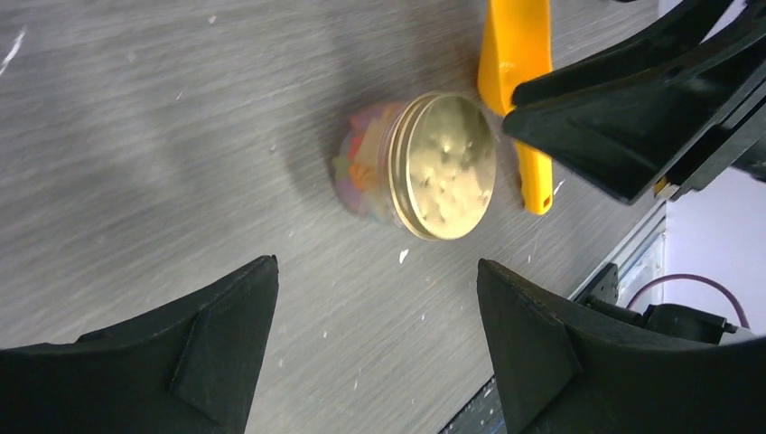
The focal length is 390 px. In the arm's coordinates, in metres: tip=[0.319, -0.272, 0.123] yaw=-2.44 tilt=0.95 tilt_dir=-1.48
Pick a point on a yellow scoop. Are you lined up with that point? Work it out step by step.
Yellow scoop: pixel (514, 62)
Spot straight below the gripper: (266, 229)
Error right in the image ≈ 0.192 m
Error up in the image ≈ 0.118 m
Image right, in the arm's axes = (cos(yaw), sin(yaw)) = (cos(-2.44), sin(-2.44)) = (-0.764, -0.645)
Image up, in the arm's axes = (-sin(yaw), cos(yaw)) = (0.645, -0.764)
Move = error right * image right + error up * image up = 0.192 * (-0.764, -0.645) + 0.118 * (0.645, -0.764) = (-0.071, -0.214) m
Goal = tip + move = (0.319, -0.272) + (-0.071, -0.214) = (0.248, -0.486) m
Distance to move = sqrt((-0.071)^2 + (-0.214)^2) = 0.225 m
Lined up (within 0.02 m)? 0.225 >= 0.02, so no
